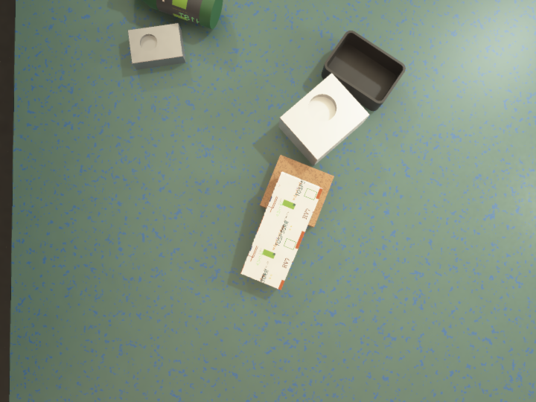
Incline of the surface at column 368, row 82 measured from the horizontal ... 0 deg
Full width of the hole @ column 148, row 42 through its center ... 23 millimetres
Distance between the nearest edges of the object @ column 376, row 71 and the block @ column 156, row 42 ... 182 millimetres
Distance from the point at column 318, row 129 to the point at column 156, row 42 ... 242 millimetres
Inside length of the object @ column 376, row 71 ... 84 millimetres
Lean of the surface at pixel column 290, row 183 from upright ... 78 deg
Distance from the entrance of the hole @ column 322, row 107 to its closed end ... 10 millimetres
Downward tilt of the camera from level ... 85 deg
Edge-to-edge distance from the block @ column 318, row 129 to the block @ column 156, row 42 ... 152 millimetres
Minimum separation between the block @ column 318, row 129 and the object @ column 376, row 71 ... 4 millimetres
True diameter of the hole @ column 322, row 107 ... 35 millimetres
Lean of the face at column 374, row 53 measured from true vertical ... 0 deg
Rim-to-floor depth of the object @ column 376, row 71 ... 30 millimetres
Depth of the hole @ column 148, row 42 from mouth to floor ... 4 millimetres
